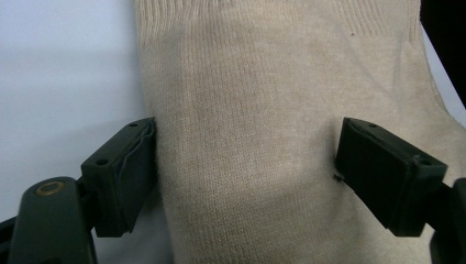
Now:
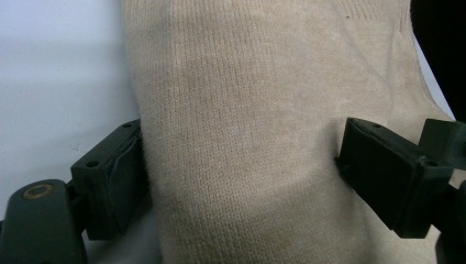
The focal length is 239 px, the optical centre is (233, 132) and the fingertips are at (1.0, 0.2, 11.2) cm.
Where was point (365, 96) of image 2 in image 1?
[370, 112]
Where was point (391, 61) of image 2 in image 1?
[400, 72]
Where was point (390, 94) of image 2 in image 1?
[398, 107]
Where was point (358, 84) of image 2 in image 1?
[364, 101]
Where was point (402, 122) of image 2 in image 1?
[413, 133]
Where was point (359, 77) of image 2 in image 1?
[365, 95]
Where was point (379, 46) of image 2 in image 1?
[385, 61]
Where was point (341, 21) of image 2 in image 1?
[345, 41]
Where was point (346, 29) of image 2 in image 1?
[351, 47]
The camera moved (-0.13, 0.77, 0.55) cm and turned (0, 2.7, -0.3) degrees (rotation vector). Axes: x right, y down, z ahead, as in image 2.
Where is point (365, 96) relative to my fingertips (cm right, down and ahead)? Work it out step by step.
Same point in image 1: (370, 112)
Lens distortion: small
Without the rotation = (370, 112) rotated by (0, -2.7, 0.3) degrees = (356, 113)
Parallax in y = 113 − 96 = 17 px
Pixels from centre = 113 − 132 = -19 px
Depth = (focal length × move down − pixels from centre × move ahead) ÷ parallax = (239 × 0.77 − (-19) × 0.55) ÷ 17 = (184.03 − (-10.45)) ÷ 17 = 194.48 ÷ 17 = 11.4 cm
Right of the camera = (x − centre x) × depth ÷ focal length = (365 − 233) × 11.4 ÷ 239 = 6.3 cm
Down from the camera = (y − centre y) × depth ÷ focal length = (96 − 132) × 11.4 ÷ 239 = -1.7 cm
From the fingertips = (right, down, depth) − fingertips = (6.3, -1.7, 11.4) − (1.0, 0.2, 11.2) = (5.3, -1.9, 0.2) cm
Between the fingers? no
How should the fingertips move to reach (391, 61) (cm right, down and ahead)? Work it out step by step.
Same point in image 1: (400, 72)
Lens distortion: small
Without the rotation = (400, 72) rotated by (0, -2.7, 0.3) degrees = (384, 75)
Parallax in y = 75 − 61 = 14 px
Pixels from centre = 75 − 132 = -57 px
Depth = (focal length × move down − pixels from centre × move ahead) ÷ parallax = (239 × 0.77 − (-57) × 0.55) ÷ 14 = (184.03 − (-31.35)) ÷ 14 = 215.38 ÷ 14 = 15.4 cm
Right of the camera = (x − centre x) × depth ÷ focal length = (391 − 233) × 15.4 ÷ 239 = 10.2 cm
Down from the camera = (y − centre y) × depth ÷ focal length = (61 − 132) × 15.4 ÷ 239 = -4.6 cm
From the fingertips = (right, down, depth) − fingertips = (10.2, -4.6, 15.4) − (1.0, 0.2, 11.2) = (9.2, -4.8, 4.2) cm
Between the fingers? no
